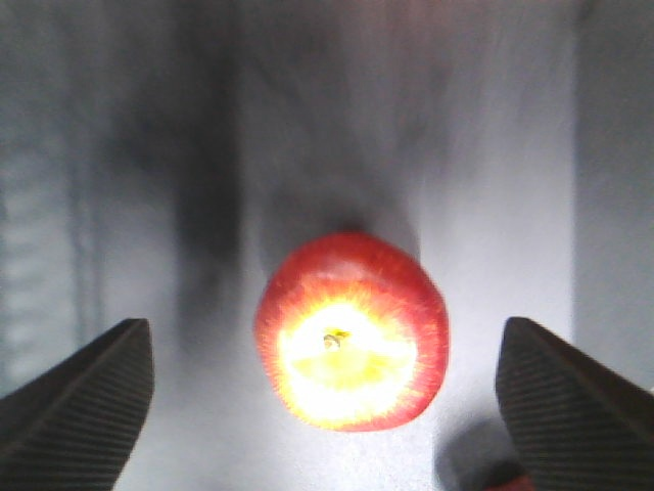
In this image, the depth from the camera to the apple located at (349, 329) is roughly 169 mm.
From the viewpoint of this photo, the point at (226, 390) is 255 mm away.
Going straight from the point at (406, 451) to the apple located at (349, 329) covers 119 mm.
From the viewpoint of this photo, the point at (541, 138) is 239 mm away.
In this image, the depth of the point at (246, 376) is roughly 254 mm.
